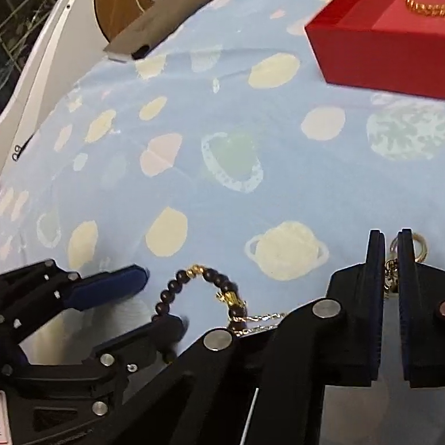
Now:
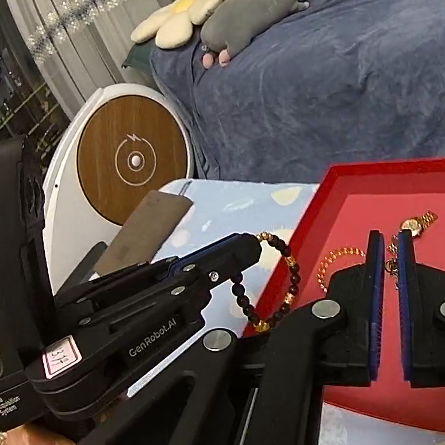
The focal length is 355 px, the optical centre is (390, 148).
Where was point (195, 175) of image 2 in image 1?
hidden
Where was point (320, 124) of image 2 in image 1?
out of view
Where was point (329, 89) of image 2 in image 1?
out of view
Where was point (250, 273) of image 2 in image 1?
[313, 8]
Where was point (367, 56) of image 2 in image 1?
out of view
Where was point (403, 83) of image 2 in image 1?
out of view
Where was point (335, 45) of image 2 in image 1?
out of view
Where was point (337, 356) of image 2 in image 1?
on the gripper
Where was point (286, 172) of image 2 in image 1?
hidden
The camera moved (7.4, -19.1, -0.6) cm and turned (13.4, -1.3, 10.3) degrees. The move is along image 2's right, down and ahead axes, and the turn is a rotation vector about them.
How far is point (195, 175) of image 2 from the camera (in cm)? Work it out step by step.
Match in image 1: hidden, so can't triangulate
Depth by eye ≈ 119.7 cm
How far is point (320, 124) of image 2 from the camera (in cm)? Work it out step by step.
Match in image 1: out of view, so can't triangulate
Depth by eye ≈ 95.2 cm
